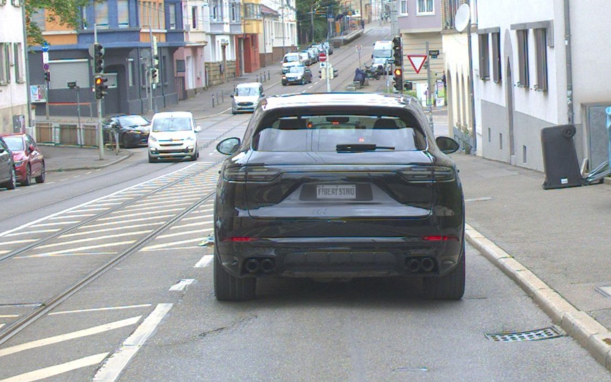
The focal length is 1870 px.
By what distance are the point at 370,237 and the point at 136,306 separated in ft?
7.62

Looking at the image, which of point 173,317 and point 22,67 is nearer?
point 173,317

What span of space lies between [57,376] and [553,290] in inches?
204

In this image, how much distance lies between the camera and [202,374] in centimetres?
1095

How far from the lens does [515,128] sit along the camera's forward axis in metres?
47.3

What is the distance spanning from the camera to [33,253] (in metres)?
22.4

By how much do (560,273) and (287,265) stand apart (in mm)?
3135

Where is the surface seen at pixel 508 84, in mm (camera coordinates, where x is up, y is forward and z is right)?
(2802, 49066, 5368)

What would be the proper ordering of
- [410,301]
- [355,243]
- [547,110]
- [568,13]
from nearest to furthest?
[355,243], [410,301], [568,13], [547,110]

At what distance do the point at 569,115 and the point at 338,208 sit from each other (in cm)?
2295

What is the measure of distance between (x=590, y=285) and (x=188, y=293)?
130 inches

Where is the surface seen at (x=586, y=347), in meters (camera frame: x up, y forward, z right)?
(-1.00, 11.90, 1.80)

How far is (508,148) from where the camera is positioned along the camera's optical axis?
165 feet

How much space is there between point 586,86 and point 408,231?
21921 millimetres

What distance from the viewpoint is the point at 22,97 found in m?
69.7

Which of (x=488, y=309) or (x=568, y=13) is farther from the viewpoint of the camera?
(x=568, y=13)

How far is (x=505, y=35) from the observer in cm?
4895

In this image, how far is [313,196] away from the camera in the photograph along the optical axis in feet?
44.4

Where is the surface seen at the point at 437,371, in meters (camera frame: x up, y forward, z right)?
(-1.05, 10.89, 0.77)

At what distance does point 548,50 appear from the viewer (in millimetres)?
38991

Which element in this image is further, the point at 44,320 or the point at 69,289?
the point at 69,289

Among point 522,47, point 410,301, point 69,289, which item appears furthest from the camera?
point 522,47

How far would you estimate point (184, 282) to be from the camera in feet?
56.5
